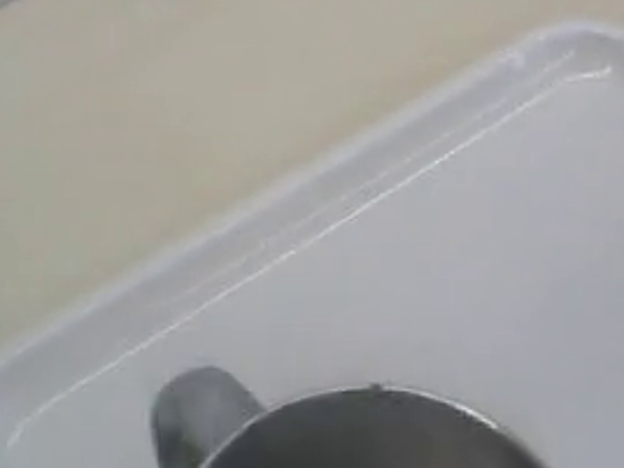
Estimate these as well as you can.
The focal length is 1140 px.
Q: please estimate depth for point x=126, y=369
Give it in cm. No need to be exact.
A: 33 centimeters.
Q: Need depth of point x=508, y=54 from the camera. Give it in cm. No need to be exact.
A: 38 centimeters.
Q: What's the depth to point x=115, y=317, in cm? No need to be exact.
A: 33 centimeters.
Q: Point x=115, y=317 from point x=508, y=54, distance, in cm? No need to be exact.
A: 16 centimeters.
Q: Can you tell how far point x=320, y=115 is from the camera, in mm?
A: 378 millimeters.
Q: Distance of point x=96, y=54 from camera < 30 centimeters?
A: No.
